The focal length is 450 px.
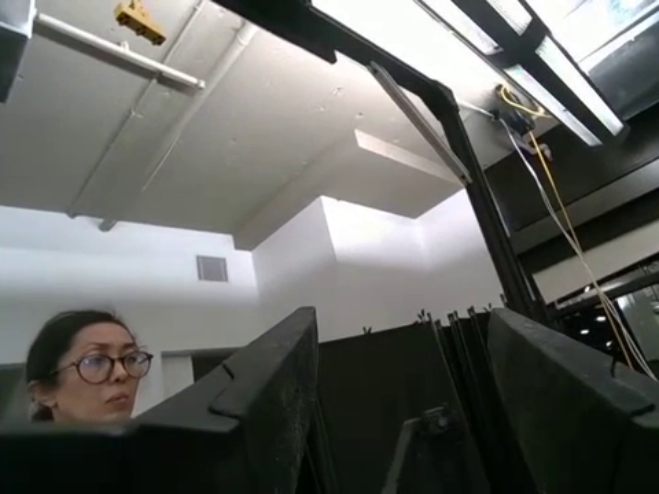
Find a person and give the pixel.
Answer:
[83, 364]

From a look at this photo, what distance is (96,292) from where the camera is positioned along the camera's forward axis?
325.6cm

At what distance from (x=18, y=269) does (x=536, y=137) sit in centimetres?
384.1

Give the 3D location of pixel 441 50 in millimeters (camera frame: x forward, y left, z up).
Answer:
(2686, -692, 1211)

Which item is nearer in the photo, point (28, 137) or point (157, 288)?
point (28, 137)

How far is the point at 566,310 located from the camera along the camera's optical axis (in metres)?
3.409

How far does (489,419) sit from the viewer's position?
2.328 meters

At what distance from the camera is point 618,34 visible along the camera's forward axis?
7.761ft

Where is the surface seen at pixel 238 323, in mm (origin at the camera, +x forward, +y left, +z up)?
(3781, 746, -633)

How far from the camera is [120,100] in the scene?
258.7 cm

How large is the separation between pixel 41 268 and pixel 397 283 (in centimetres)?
252.7

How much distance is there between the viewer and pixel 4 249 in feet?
10.041

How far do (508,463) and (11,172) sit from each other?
3357 millimetres

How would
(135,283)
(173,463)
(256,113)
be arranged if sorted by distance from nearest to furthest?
(173,463) < (256,113) < (135,283)

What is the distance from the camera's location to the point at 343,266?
338.8cm

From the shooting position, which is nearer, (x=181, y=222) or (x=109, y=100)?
(x=109, y=100)

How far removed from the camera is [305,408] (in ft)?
0.301

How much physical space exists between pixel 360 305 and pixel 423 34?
1845mm
